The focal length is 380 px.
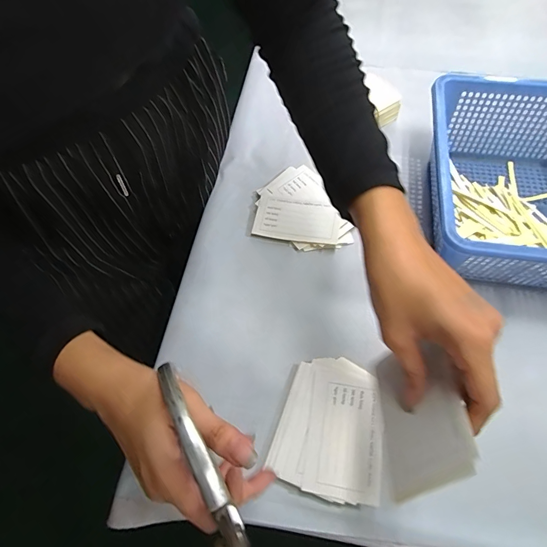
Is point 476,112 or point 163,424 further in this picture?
point 476,112

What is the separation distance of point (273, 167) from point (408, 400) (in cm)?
34.8

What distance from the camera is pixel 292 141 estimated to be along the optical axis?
51.7cm

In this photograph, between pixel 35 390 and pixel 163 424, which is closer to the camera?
pixel 163 424

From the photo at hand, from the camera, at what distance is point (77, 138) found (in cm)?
31.8

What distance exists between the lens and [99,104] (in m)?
0.296

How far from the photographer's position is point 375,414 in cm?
35.0

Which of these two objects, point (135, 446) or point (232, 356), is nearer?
point (135, 446)

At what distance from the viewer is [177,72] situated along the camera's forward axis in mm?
368

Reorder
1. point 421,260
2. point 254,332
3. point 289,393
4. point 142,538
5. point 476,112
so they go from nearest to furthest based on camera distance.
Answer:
point 421,260
point 289,393
point 254,332
point 476,112
point 142,538

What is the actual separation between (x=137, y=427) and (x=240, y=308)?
20.1 cm

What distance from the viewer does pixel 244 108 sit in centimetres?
55.6

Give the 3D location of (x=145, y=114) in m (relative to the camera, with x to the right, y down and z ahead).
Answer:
(-0.118, -0.147, 0.348)

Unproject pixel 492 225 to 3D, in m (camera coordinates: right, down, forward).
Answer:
(0.246, -0.054, 0.423)

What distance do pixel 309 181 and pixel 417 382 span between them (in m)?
0.305

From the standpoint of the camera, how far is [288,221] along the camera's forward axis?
45.7 centimetres

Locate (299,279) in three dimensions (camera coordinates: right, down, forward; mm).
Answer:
(30, 7, 437)

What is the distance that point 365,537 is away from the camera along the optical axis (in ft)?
1.025

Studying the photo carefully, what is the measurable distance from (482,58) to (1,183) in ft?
2.217

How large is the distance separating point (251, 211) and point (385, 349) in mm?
230

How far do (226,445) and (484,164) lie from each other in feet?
1.582

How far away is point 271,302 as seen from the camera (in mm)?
426

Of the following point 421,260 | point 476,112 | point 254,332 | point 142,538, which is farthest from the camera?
point 142,538
